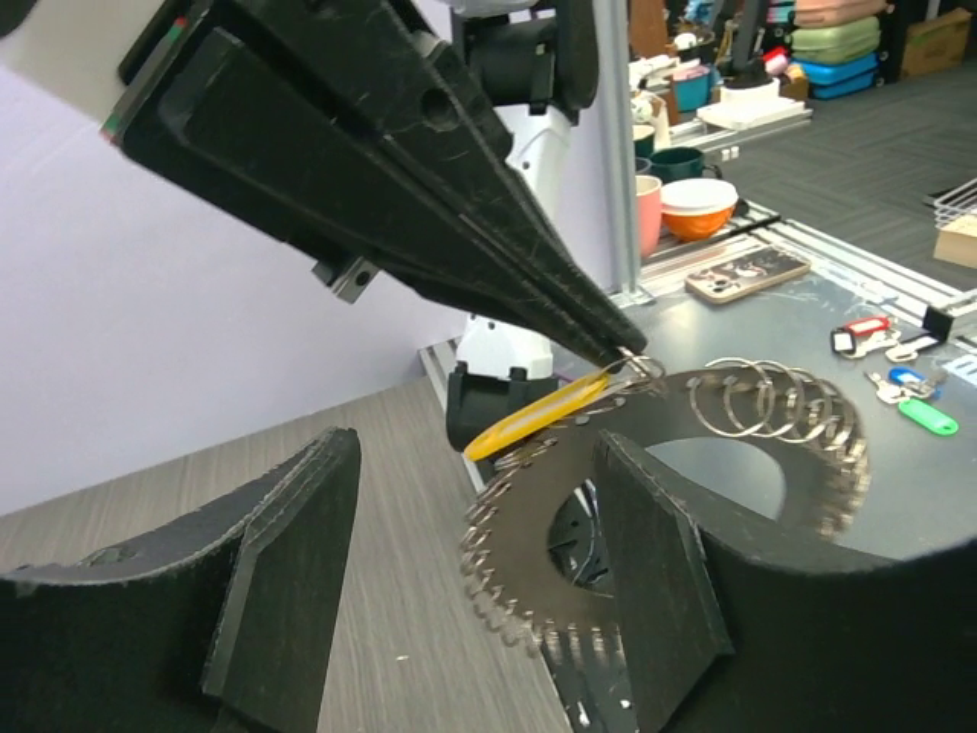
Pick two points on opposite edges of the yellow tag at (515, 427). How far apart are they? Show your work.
Real size ≈ 4.6 cm
Edges: (464, 454), (608, 379)
Size in the image = √((608 − 464)² + (454 − 379)²) = 162 px
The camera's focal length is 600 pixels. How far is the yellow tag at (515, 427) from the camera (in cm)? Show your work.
Depth = focal length × real size ÷ size in the image = 600 × 4.6 ÷ 162 = 17.0 cm
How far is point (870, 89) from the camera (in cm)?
400.9
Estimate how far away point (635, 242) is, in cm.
77.3
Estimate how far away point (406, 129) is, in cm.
13.2
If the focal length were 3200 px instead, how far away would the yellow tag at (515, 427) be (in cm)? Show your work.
Depth = focal length × real size ÷ size in the image = 3200 × 4.6 ÷ 162 = 90.9 cm
